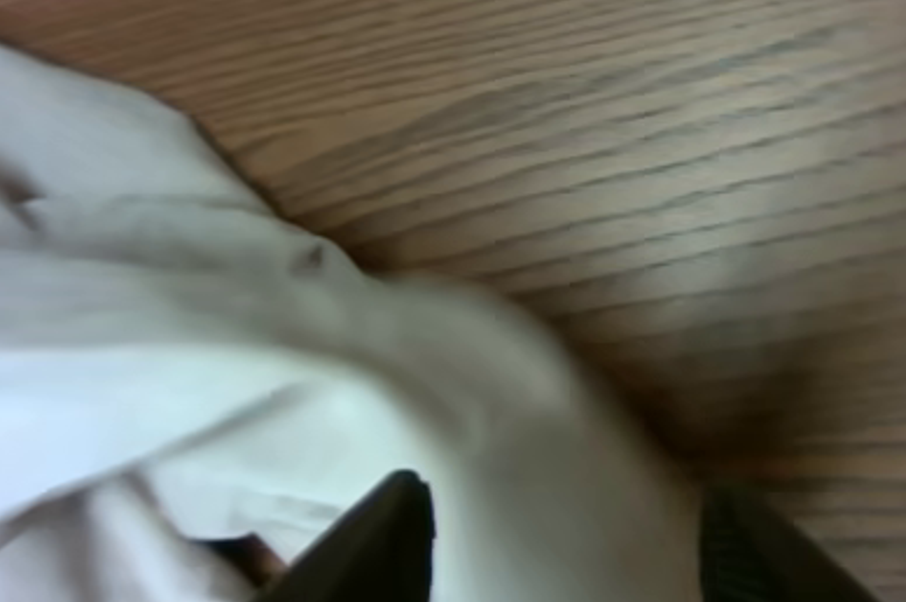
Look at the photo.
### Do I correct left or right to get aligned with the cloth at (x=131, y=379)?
left

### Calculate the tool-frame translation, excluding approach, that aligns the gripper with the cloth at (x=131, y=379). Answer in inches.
left: 5.2 inches and down: 2.5 inches

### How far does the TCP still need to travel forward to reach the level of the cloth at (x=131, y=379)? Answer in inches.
about 4.6 inches

